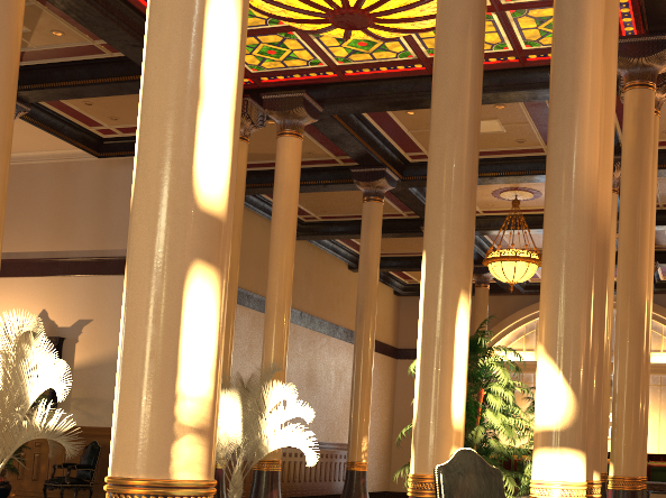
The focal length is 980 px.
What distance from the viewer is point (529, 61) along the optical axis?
42.0ft

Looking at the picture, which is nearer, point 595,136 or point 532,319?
point 595,136

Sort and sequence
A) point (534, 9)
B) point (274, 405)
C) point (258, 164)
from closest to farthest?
point (534, 9) < point (274, 405) < point (258, 164)

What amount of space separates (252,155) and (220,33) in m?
14.3

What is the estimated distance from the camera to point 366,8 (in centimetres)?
1045

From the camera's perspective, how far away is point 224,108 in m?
3.48

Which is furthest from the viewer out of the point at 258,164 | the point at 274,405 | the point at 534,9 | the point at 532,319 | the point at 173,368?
the point at 532,319

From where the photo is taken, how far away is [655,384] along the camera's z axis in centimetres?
2646

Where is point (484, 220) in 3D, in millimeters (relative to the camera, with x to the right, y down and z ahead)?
(3220, -599, 20743)

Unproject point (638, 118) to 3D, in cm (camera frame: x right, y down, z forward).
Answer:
(345, -148, 1109)

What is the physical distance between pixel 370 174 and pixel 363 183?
19 cm

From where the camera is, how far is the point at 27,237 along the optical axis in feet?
60.8

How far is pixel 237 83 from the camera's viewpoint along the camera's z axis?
3546 mm

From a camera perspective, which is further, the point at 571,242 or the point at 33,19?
the point at 33,19

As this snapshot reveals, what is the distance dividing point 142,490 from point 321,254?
69.5 ft

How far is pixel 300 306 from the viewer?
23057 millimetres

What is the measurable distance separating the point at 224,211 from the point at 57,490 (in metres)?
15.0

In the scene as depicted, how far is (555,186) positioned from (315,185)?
1196cm

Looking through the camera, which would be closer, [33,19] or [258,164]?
[33,19]

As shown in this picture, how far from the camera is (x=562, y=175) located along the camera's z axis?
20.9 ft

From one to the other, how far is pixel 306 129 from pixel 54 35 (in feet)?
14.2

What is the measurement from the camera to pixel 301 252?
76.1ft

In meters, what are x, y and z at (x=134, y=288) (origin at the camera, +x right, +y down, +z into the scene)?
(-0.66, 0.14, 3.33)
